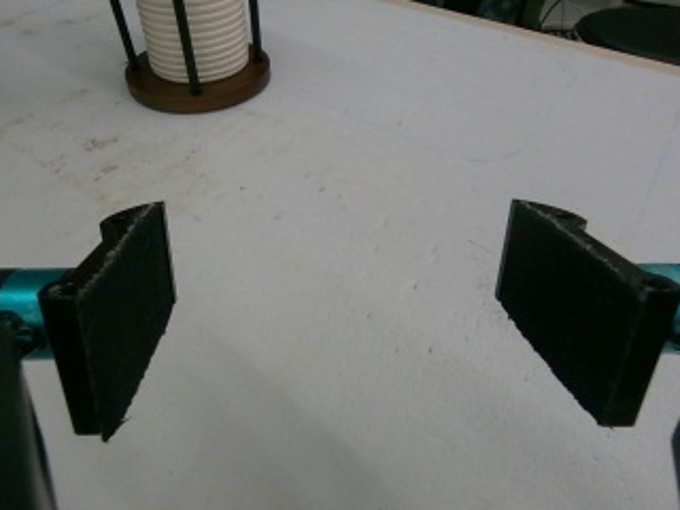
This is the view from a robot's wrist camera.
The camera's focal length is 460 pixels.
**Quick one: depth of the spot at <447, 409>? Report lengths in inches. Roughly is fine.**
7 inches or so.

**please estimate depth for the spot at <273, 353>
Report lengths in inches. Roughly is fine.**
About 7 inches from the camera.

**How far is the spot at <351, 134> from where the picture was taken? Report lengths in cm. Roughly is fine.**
30 centimeters.

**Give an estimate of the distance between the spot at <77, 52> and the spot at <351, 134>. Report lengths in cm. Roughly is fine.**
Around 26 centimeters.

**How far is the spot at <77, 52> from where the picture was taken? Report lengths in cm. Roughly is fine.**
It's about 37 centimeters away.

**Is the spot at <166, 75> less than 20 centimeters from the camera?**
Nope.

